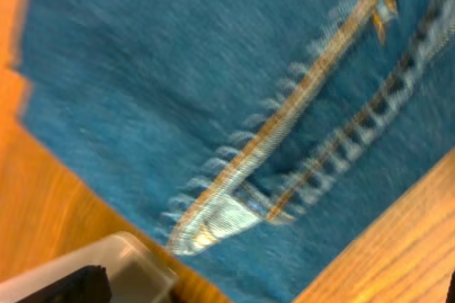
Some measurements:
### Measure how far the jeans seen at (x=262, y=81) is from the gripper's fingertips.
about 11.1 centimeters

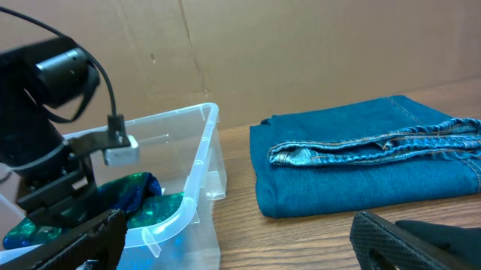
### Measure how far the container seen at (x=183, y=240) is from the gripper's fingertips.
about 14.0 centimeters

